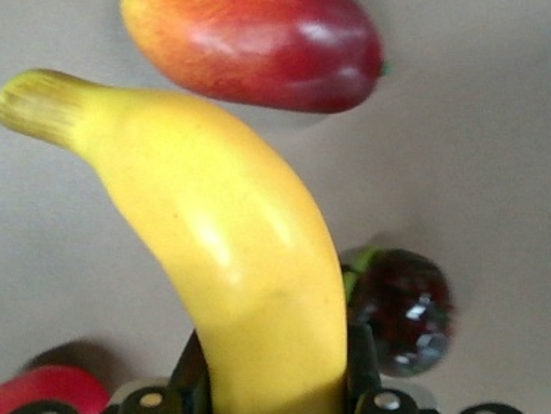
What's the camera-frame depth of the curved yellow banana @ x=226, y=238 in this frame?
12.5 centimeters
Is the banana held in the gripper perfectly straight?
No, it's curved.
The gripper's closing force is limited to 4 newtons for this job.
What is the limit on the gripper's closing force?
4 newtons
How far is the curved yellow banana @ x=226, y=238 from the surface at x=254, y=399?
3.9 centimeters
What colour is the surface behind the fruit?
The surface is grey.
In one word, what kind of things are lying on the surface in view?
Fruit
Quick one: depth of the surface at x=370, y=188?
30.5 centimeters
